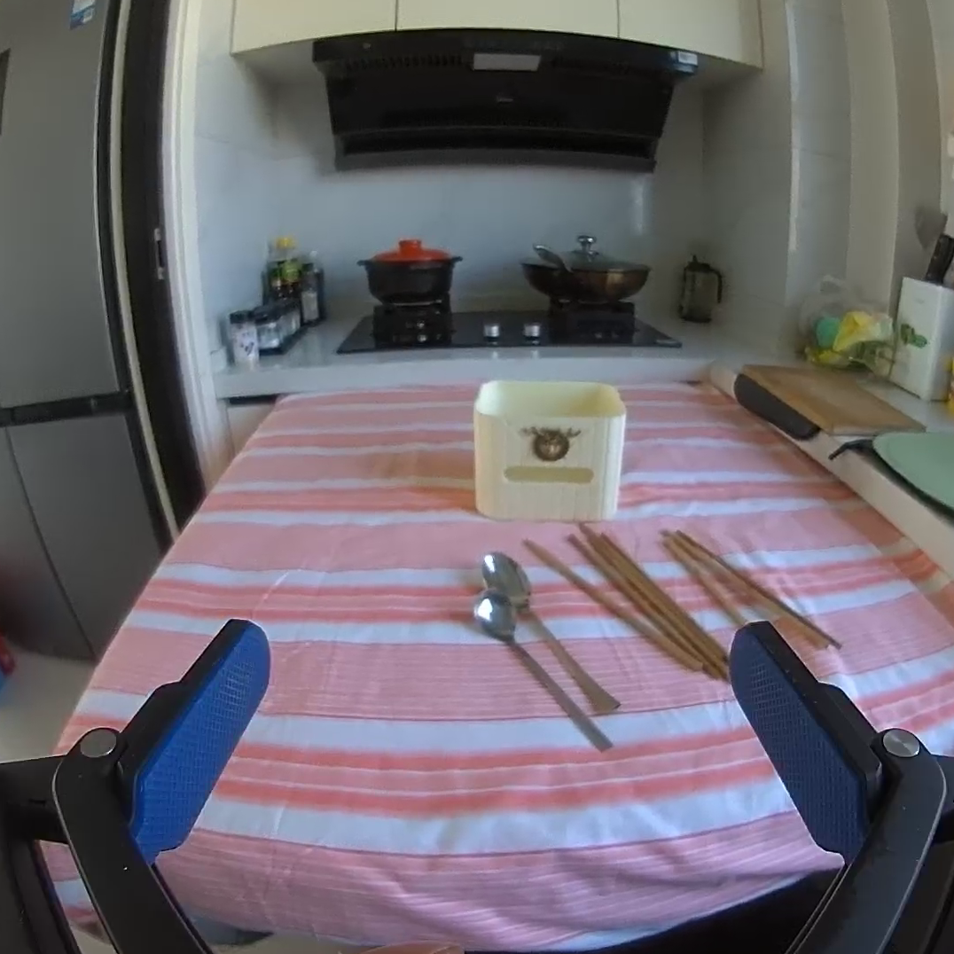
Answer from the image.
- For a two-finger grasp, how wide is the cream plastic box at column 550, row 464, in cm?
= 16.1
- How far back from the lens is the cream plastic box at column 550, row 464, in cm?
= 58.4
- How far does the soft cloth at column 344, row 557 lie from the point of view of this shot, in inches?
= 21.5
